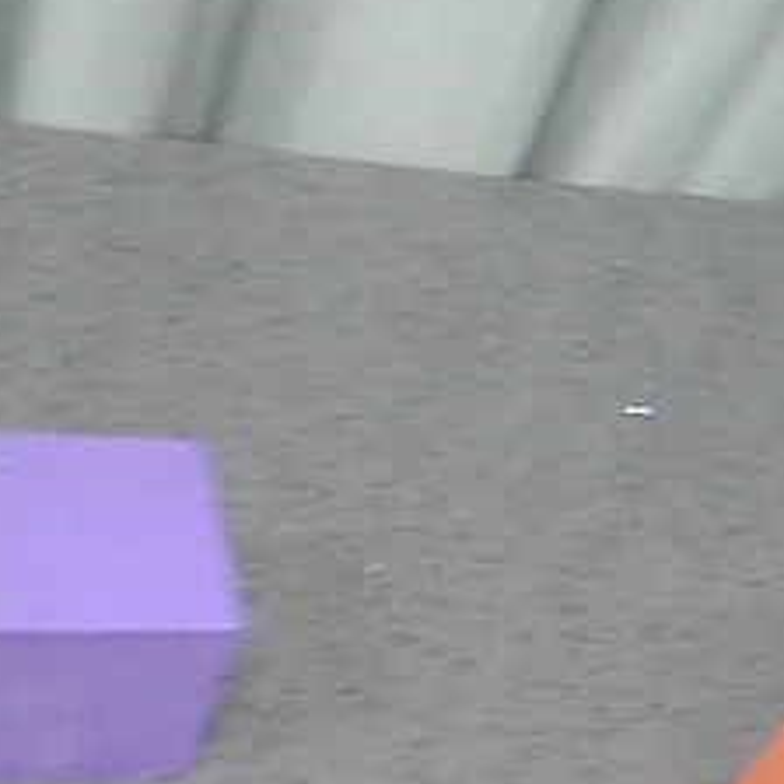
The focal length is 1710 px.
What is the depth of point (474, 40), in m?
0.61
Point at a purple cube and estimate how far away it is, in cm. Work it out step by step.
Position in the image: (89, 614)
Edges: (87, 435), (87, 778)
Size in pixels = 778 - 435 = 343 px
Actual size ≈ 8.3 cm
Distance from the camera = focal length · actual size / size in pixels = 1710 · 8.3 / 343 = 41.4 cm
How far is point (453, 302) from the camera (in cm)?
59.1
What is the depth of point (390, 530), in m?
0.51
